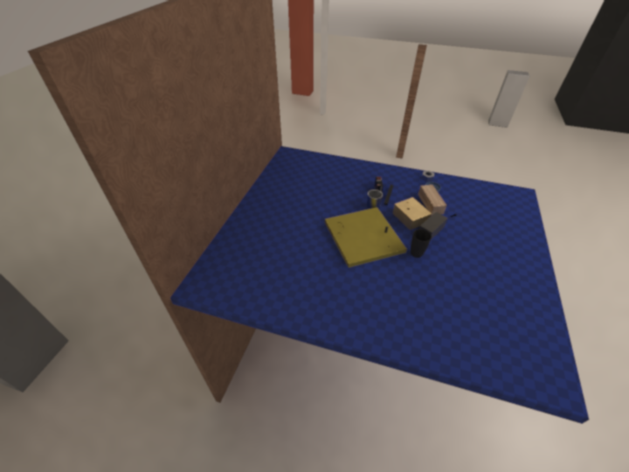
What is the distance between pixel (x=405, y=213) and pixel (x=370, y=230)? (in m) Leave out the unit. 0.123
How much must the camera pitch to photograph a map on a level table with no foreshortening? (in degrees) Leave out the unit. 45
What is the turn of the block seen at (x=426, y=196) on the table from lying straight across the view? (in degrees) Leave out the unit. 80
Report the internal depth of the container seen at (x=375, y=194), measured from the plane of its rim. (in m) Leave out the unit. 0.044
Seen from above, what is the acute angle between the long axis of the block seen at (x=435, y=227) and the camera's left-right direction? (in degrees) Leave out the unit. 45
